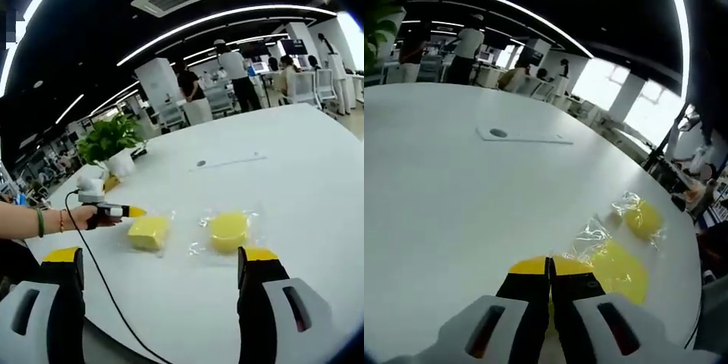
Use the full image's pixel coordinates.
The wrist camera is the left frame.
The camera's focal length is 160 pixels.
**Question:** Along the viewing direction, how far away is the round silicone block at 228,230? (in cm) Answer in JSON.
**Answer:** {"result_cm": 26.0}

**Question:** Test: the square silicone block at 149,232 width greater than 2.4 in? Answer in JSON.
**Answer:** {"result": true}

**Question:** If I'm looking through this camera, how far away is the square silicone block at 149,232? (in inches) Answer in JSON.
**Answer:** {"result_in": 13.7}

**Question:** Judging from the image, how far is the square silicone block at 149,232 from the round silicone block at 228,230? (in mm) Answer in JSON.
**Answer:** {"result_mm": 175}

